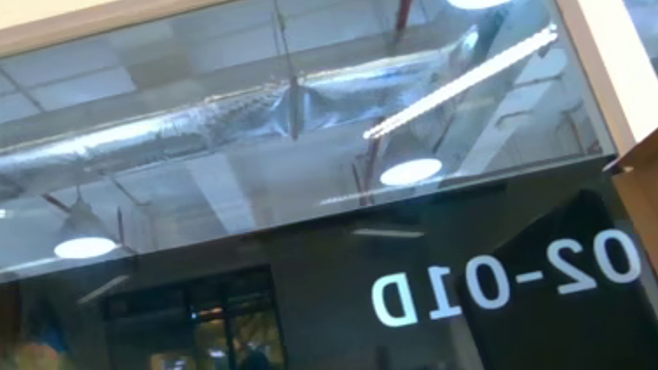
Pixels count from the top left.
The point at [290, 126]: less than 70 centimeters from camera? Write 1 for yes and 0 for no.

0

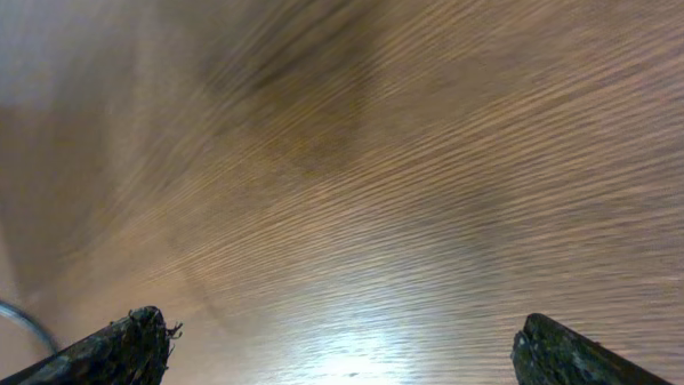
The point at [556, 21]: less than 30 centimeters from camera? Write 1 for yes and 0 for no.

1

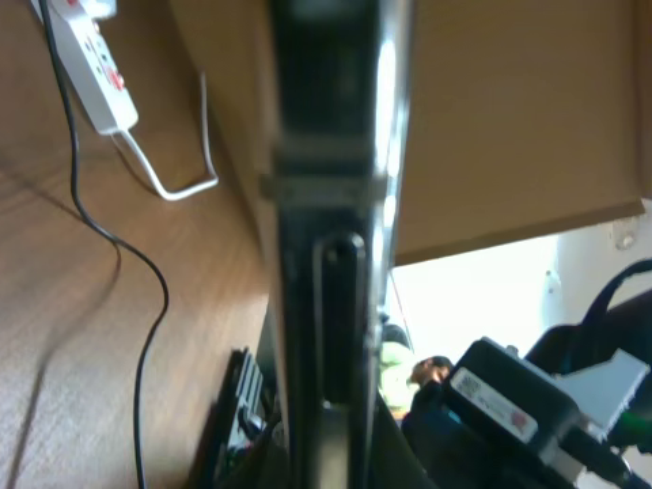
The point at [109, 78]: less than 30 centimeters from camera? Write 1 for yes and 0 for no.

0

